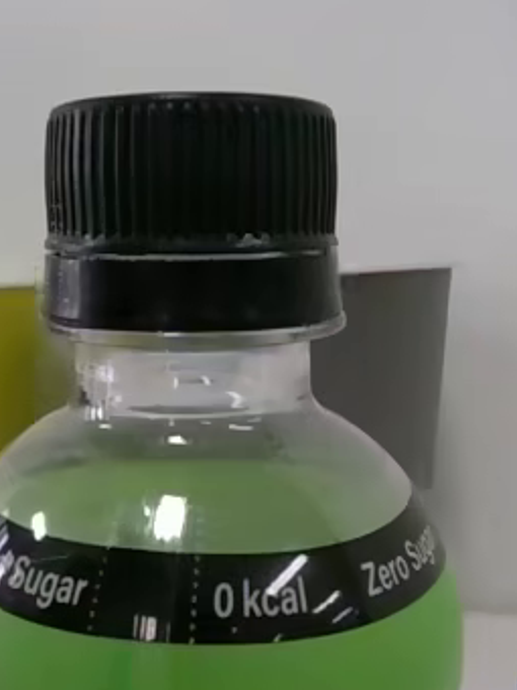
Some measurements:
Input: Give the 3D distance separating pixel (392, 205) and pixel (374, 348).
Output: 17.3 centimetres
Input: What's the depth to pixel (392, 205)?
Output: 49.6 centimetres
Input: Determine the distance from pixel (515, 613) to pixel (11, 210).
Output: 43.4 centimetres
